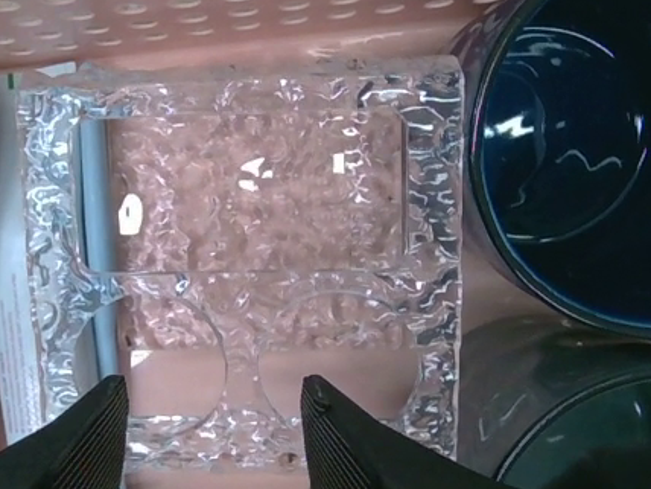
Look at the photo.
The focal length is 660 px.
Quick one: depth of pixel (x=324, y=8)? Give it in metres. 0.199 m from the camera.
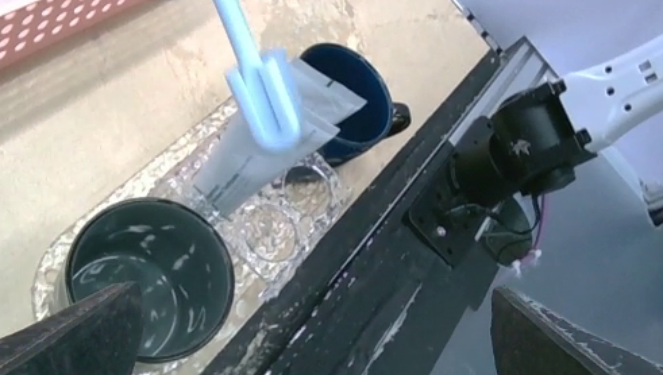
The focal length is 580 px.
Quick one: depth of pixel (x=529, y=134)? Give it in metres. 0.493 m from the camera.
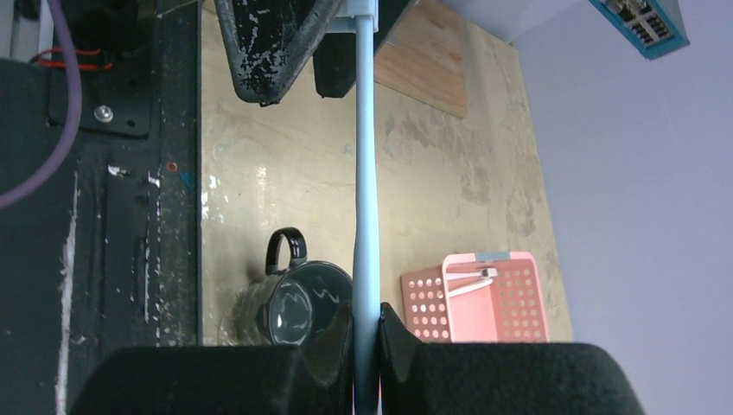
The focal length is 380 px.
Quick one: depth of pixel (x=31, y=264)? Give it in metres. 0.268 m from the camera.
